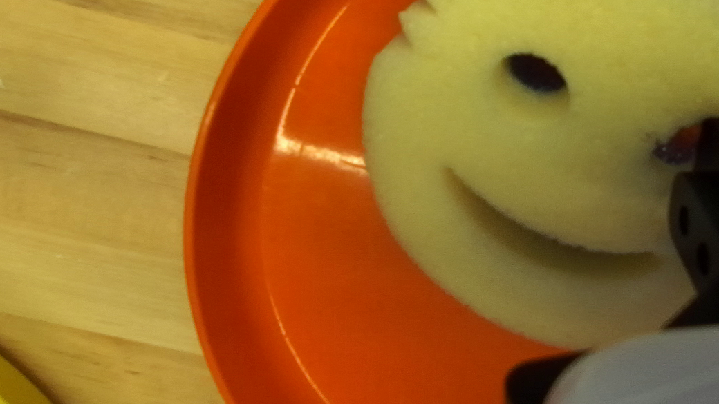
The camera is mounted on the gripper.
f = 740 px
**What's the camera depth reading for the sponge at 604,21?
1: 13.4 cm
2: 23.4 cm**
1

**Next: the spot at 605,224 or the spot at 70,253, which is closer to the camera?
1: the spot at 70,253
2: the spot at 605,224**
2

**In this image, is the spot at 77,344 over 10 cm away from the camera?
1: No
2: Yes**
2

